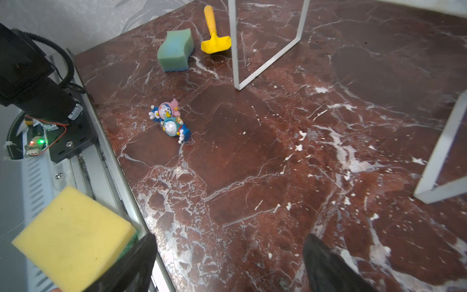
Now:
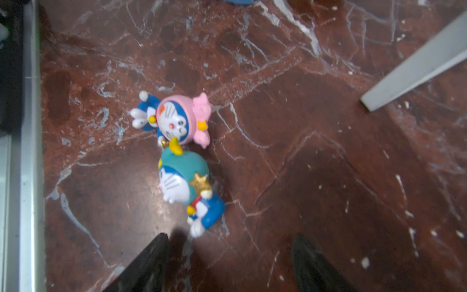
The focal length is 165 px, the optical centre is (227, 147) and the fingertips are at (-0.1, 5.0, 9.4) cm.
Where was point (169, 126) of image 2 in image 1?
[164, 111]
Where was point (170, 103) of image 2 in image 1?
[163, 104]
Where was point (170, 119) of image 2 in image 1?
[164, 109]
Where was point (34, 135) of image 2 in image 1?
[105, 141]
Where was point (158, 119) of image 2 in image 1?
[160, 112]
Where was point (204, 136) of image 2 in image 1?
[178, 112]
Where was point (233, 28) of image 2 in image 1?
[182, 79]
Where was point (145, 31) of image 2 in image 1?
[144, 91]
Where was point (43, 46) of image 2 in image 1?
[97, 110]
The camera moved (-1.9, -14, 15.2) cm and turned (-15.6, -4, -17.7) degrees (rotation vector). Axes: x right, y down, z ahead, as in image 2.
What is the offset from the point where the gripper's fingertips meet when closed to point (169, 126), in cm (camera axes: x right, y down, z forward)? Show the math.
Match in image 1: (164, 111)
Lens distortion: small, but non-square pixels can throw off triangulation
Depth ≈ 9.7 cm
Right of the camera = (x − centre x) × depth / focal length = (169 − 227) × 9.7 / 165 = -3.4 cm
Down from the camera = (y − centre y) × depth / focal length = (126 − 147) × 9.7 / 165 = -1.2 cm
From the fingertips = (right, down, depth) − fingertips = (-3.4, -1.2, 9.7) − (-0.1, 5.0, 9.4) = (-3.3, -6.2, 0.3) cm
Would the fingertips close on that exact spot? no
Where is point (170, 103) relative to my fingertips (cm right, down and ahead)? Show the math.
Match in image 1: (163, 104)
Lens distortion: small
Without the rotation = (163, 104) rotated by (15.6, 4, 17.7) degrees = (193, 35)
Disparity in y = 35 − 103 = -68 px
Pixels from centre = 35 − 147 = -112 px
Depth = (focal length × move down − pixels from centre × move ahead) / disparity = (165 × (-14) − (-112) × 15.2) / (-68) = (-2310 − (-1702.4)) / (-68) = -607.6 / (-68) = 8.9 cm
Right of the camera ≈ -3.1 cm
Down from the camera ≈ -2.2 cm
From the fingertips = (right, down, depth) − fingertips = (-3.1, -2.2, 8.9) − (-0.1, 5.0, 9.4) = (-3.0, -7.2, -0.5) cm
Would the fingertips close on that exact spot? no
